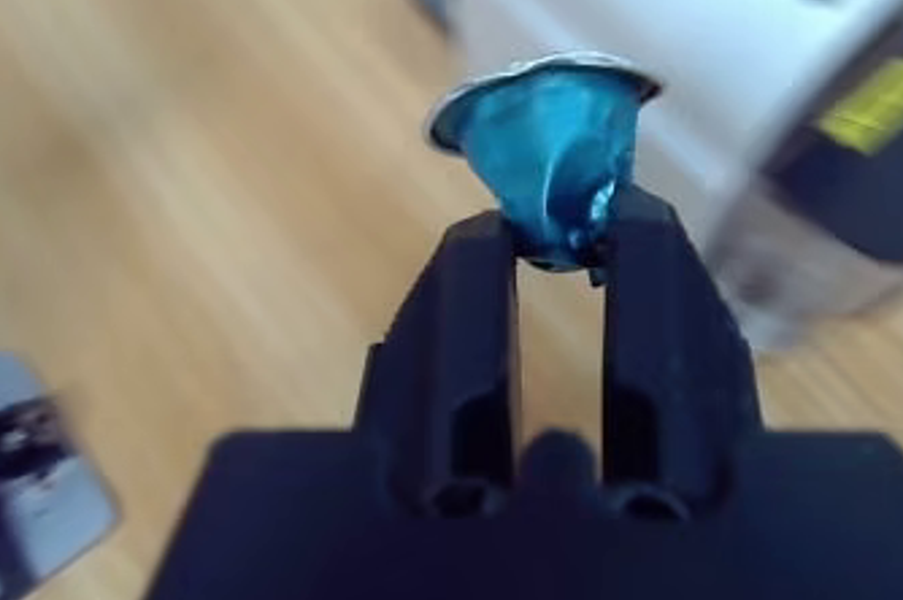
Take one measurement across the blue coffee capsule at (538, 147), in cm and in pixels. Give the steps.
Actual size ≈ 3.1 cm
Opposite edges: (438, 109), (630, 183)
Apparent size = √((630 - 438)² + (183 - 109)²) = 206 px
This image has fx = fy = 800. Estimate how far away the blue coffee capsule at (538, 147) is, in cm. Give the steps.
Distance from the camera = focal length × actual size / apparent size = 800 × 3.1 / 206 = 12.0 cm
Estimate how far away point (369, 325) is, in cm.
41.9
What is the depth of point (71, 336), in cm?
40.8
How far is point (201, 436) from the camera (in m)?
0.394
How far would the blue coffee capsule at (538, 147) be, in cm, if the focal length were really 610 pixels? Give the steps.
Distance from the camera = focal length × actual size / apparent size = 610 × 3.1 / 206 = 9.2 cm
